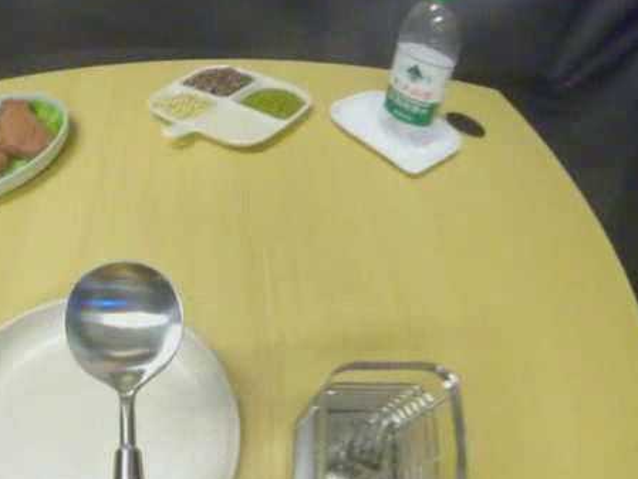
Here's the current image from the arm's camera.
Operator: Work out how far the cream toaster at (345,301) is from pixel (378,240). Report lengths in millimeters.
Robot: I'd need a view that shows the cream toaster, and this one doesn't.
Operator: Checking: how far is pixel (482,130) from my camera right now? Report lengths in millimeters.
Robot: 645 millimetres
Operator: Point to the spoon.
Robot: (124,327)
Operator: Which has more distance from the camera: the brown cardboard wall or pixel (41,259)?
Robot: I can't find the brown cardboard wall in this picture.
Operator: Do you see a white plate anywhere?
Robot: yes
